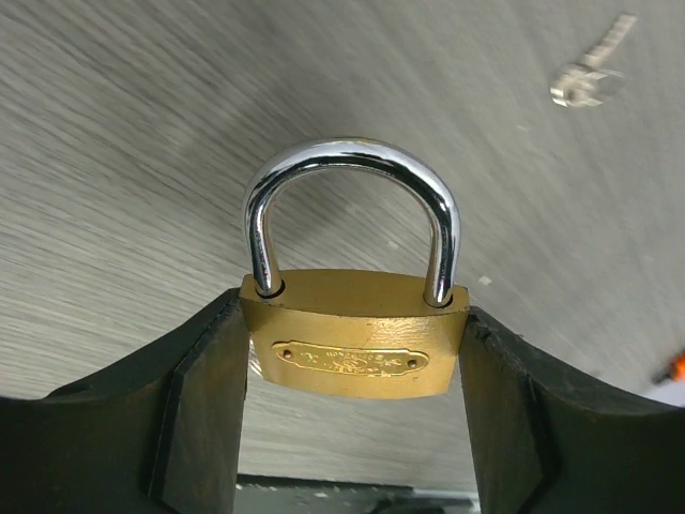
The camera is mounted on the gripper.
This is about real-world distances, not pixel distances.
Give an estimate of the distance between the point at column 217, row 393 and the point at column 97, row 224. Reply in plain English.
Around 8.3 cm.

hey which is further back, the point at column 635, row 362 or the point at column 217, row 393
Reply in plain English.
The point at column 635, row 362 sits farther back.

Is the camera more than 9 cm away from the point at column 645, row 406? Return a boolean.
False

